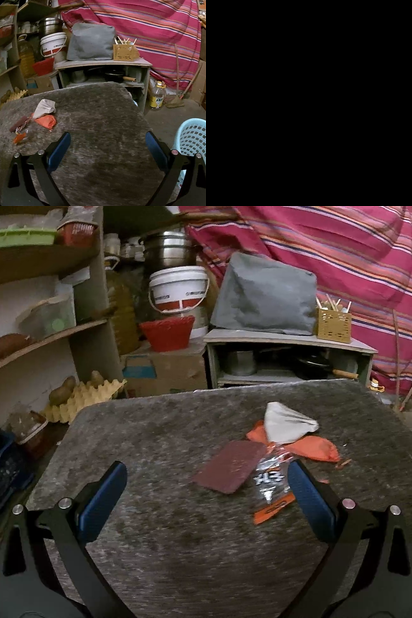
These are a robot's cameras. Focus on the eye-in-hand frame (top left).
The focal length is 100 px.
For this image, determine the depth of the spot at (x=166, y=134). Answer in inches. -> It's about 29.0 inches away.
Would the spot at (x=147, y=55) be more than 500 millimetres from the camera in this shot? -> Yes
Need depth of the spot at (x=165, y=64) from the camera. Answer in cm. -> I'd estimate 96.0 centimetres.
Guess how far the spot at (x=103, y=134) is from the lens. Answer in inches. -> Its depth is about 8.8 inches.
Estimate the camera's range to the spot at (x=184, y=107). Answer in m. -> Roughly 1.002 metres.
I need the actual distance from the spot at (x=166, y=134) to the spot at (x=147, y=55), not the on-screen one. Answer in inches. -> I'd say 34.5 inches.
